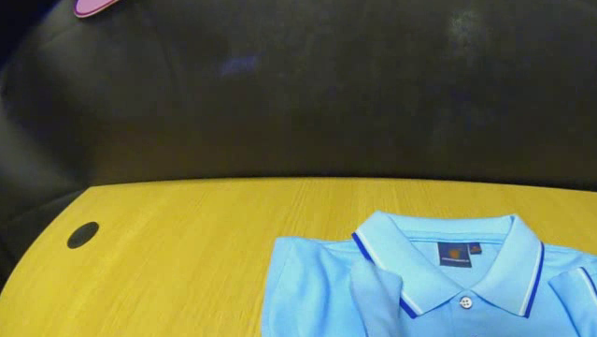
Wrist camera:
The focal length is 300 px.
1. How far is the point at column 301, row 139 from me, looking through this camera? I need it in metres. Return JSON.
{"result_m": 0.328}
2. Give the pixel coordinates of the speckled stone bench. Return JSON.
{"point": null}
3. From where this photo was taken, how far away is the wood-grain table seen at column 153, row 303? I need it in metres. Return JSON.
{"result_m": 0.201}
